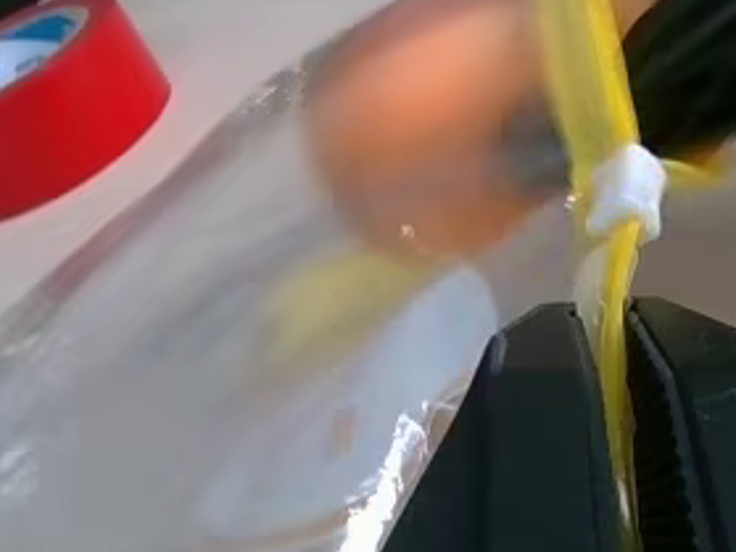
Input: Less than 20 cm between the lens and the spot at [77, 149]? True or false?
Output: False.
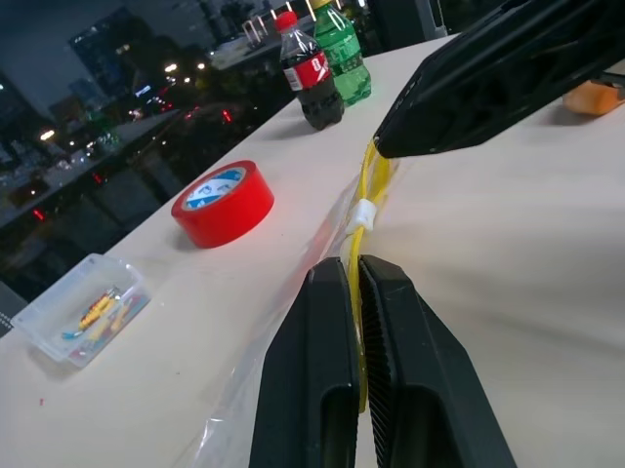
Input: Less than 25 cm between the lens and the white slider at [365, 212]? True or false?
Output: True.
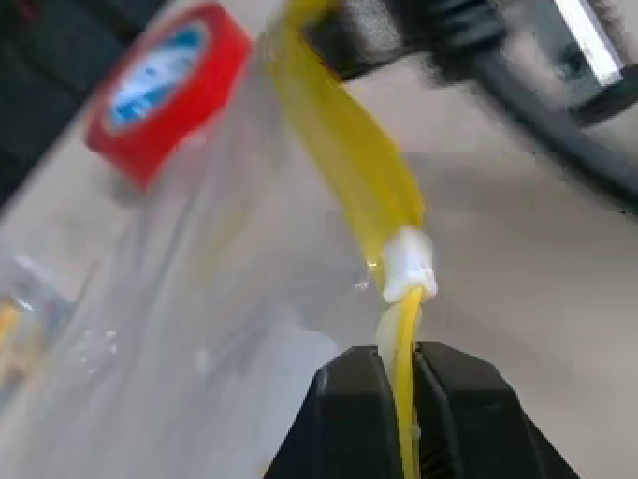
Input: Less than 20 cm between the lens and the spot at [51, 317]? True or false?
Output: False.
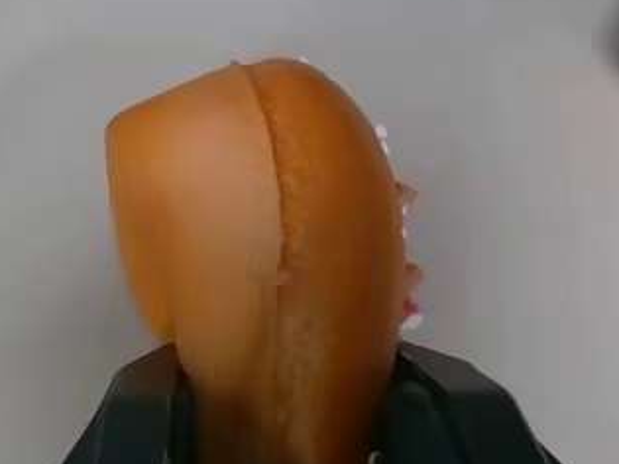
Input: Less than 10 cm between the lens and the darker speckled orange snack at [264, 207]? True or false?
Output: True.
